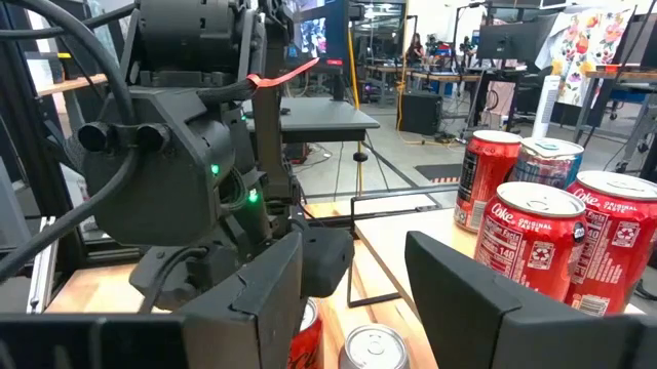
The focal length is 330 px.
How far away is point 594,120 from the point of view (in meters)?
3.519

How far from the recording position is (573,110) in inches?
178.60

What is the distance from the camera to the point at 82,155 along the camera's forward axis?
6.49 inches

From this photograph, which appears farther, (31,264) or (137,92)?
(31,264)

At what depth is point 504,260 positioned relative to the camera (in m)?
0.234

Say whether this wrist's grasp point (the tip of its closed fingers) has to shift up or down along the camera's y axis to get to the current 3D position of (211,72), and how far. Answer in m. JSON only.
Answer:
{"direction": "up", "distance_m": 0.092}

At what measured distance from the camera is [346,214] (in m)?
0.750

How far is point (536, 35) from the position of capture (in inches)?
134.92

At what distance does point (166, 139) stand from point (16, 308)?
550mm

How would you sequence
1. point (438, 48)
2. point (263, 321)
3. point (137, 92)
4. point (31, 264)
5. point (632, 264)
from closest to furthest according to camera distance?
1. point (263, 321)
2. point (137, 92)
3. point (632, 264)
4. point (31, 264)
5. point (438, 48)

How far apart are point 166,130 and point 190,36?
85 millimetres

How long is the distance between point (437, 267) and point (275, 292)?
0.040 metres

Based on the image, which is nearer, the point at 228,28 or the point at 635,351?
the point at 635,351

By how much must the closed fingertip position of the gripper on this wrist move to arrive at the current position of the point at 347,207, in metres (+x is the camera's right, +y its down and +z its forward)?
(0.041, 0.033, 0.694)

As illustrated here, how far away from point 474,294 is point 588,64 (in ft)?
18.852

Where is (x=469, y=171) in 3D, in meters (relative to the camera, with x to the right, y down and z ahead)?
(0.174, -0.017, 0.402)

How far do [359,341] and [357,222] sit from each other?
0.574 ft

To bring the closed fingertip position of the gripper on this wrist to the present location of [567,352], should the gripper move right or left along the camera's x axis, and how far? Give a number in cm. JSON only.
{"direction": "right", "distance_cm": 2.2}

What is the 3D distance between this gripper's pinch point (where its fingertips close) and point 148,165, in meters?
0.110

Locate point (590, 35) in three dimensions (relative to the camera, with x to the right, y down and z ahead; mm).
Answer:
(3487, -1987, 4343)

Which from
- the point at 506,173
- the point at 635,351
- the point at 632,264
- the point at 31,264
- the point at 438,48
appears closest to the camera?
the point at 635,351

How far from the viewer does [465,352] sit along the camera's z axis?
2.77 inches

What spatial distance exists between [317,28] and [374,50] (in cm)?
459.2

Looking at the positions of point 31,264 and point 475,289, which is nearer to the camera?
point 475,289

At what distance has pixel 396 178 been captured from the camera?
3126 mm

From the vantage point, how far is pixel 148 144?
154mm

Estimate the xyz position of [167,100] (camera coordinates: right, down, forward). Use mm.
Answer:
(-75, -40, 156)
